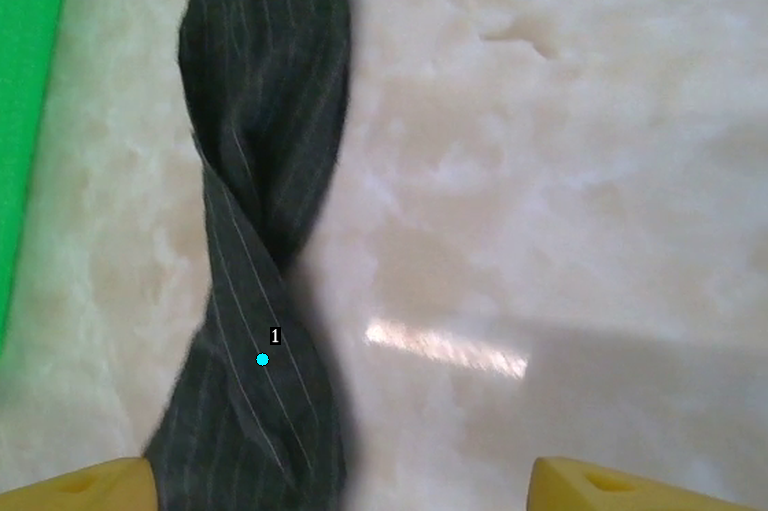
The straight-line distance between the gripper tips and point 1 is 13.6 cm.
